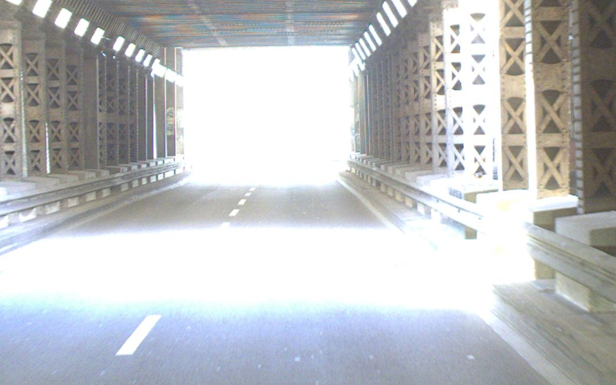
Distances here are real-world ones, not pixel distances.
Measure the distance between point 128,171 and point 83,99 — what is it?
9643mm

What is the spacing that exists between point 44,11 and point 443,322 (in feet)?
70.3

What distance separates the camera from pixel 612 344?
1282 centimetres

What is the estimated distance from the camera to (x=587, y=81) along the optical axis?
805 inches

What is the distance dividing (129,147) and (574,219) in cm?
3729

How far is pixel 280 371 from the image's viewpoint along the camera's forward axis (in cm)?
1301

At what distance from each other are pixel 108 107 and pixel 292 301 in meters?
30.8

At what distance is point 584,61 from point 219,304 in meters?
4.97

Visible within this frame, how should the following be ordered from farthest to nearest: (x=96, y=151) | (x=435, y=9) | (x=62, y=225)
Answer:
(x=96, y=151), (x=435, y=9), (x=62, y=225)

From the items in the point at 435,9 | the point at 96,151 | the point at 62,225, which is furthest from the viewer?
the point at 96,151

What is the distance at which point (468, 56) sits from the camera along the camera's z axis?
3156 centimetres

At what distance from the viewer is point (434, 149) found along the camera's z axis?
42.2 metres

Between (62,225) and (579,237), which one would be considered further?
(62,225)

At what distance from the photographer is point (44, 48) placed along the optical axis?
38499mm

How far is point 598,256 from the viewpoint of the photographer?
14.4 m

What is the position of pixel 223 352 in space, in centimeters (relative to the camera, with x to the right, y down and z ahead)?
(-61, 115, 1423)

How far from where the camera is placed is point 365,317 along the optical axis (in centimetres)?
1692

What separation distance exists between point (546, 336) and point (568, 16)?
6610 mm

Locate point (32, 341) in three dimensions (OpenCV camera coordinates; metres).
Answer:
(-2.17, 1.16, 15.42)

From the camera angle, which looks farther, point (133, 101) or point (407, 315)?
point (133, 101)

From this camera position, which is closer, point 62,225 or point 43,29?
point 62,225

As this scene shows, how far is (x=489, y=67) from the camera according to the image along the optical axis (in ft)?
92.3

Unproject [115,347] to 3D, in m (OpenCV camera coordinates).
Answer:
(-1.46, 1.17, 14.83)
